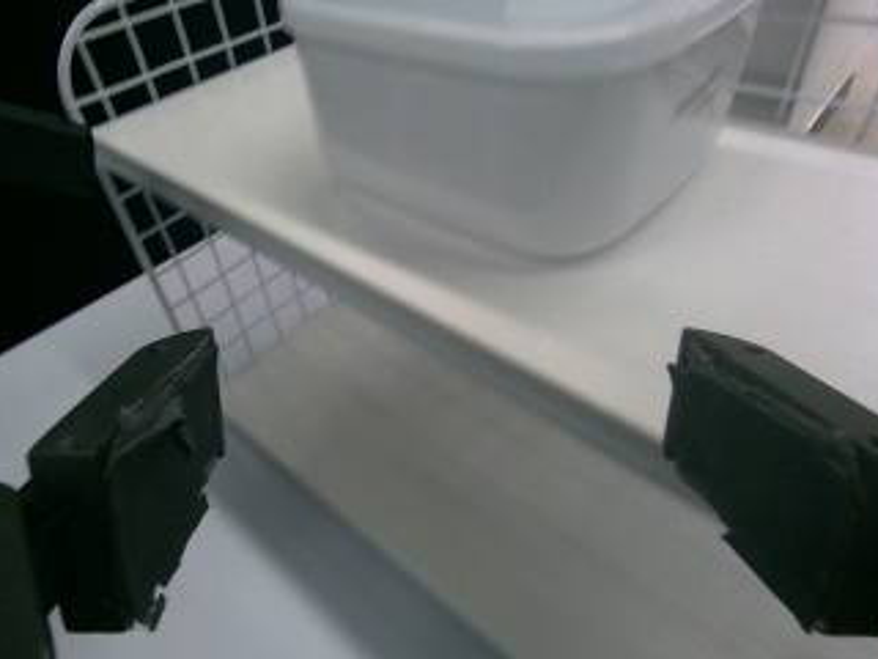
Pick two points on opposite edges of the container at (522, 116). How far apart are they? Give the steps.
Actual size ≈ 12.5 cm
Opposite edges: (319, 129), (720, 129)
Apparent size = 720 - 319 = 401 px
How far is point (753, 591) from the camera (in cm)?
27.5
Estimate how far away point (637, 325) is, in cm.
15.0
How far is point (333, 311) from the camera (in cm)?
45.7
